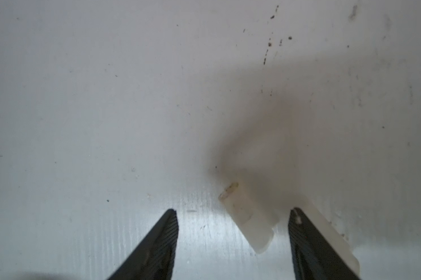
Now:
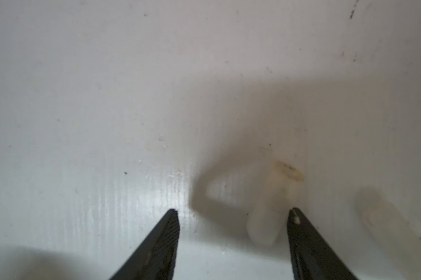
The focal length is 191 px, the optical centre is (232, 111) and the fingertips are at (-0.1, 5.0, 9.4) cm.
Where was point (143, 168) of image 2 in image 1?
[121, 195]
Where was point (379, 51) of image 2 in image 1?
[288, 86]
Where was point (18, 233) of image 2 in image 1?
[25, 260]
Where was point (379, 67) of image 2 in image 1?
[289, 98]
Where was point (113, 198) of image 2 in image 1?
[99, 223]
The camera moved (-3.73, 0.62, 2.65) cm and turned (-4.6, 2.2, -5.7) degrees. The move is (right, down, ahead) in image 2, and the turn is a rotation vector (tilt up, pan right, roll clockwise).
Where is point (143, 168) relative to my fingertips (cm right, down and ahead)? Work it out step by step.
In image 1: (121, 195)
Lens distortion: small
Without the rotation = (121, 195) rotated by (4.6, -2.2, 5.7) degrees = (107, 167)
Disparity in x = 107 - 143 = -36 px
Pixels from centre = 107 - 232 = -125 px
Depth = (focal length * move right - pixels from centre * move ahead) / disparity = (191 * (-3.73) - (-125) * 2.65) / (-36) = (-712.43 - (-331.25)) / (-36) = -381.18 / (-36) = 10.6 cm
Right of the camera ~ -5.0 cm
Down from the camera ~ 3.0 cm
Offset = (right, down, depth) - fingertips = (-5.0, 3.0, 10.6) - (-0.1, 5.0, 9.4) = (-4.9, -2.0, 1.2) cm
Between the fingers? no
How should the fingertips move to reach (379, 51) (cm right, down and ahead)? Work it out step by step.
In image 1: (288, 86)
Lens distortion: small
Without the rotation = (288, 86) rotated by (4.6, -2.2, 5.7) degrees = (284, 76)
Disparity in x = 284 - 379 = -95 px
Pixels from centre = 284 - 232 = 52 px
Depth = (focal length * move right - pixels from centre * move ahead) / disparity = (191 * (-3.73) - 52 * 2.65) / (-95) = (-712.43 - 137.8) / (-95) = -850.23 / (-95) = 8.9 cm
Right of the camera ~ 6.9 cm
Down from the camera ~ -2.6 cm
Offset = (right, down, depth) - fingertips = (6.9, -2.6, 8.9) - (-0.1, 5.0, 9.4) = (7.0, -7.6, -0.5) cm
Between the fingers? no
